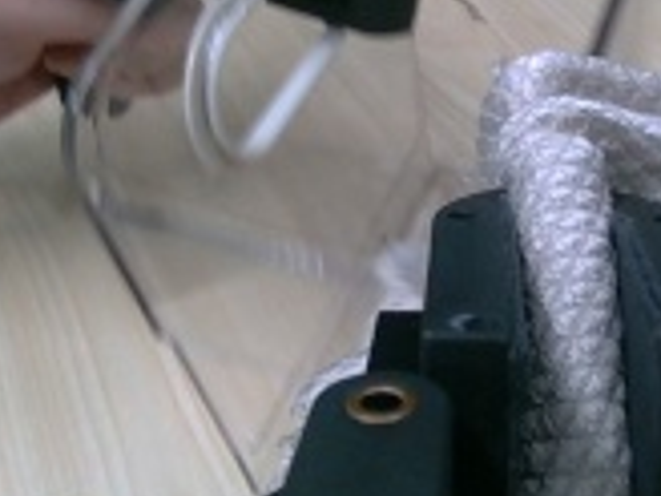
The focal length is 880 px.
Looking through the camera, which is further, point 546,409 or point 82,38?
point 82,38

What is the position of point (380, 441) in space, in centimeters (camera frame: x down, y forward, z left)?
(1.4, 6.6, -0.4)

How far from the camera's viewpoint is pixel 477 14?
398 mm

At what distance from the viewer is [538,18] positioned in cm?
39.0

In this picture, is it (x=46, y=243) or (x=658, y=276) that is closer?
(x=658, y=276)

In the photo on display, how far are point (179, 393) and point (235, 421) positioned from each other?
22 millimetres

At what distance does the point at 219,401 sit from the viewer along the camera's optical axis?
0.924ft

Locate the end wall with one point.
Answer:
(280, 118)

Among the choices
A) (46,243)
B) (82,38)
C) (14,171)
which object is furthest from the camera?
(14,171)

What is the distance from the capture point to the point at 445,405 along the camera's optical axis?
0.070m

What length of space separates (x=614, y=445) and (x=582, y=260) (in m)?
0.019

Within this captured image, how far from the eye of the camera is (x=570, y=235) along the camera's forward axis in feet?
0.294

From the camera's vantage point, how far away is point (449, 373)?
7.4 centimetres

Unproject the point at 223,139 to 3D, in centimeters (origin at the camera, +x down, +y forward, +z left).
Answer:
(-2.4, 19.6, 2.2)

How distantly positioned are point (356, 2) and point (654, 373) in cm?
16.9

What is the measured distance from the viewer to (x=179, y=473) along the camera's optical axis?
0.877 ft

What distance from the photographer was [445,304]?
7.9 centimetres

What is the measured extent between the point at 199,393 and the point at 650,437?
0.223 meters
